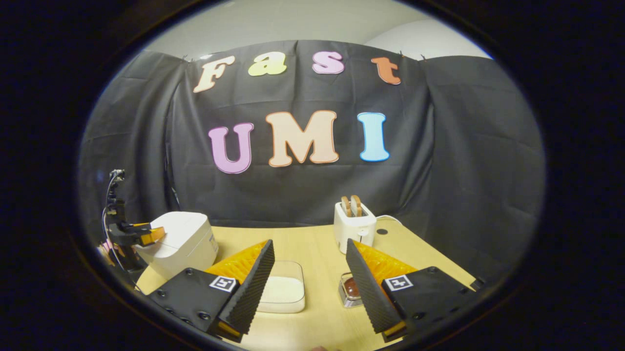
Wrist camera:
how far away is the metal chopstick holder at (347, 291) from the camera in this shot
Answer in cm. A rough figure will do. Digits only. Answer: 25
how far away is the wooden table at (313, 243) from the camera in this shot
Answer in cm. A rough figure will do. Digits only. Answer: 59
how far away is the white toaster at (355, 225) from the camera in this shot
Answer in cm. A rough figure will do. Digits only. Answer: 47
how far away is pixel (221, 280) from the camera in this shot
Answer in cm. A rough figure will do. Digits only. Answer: 6
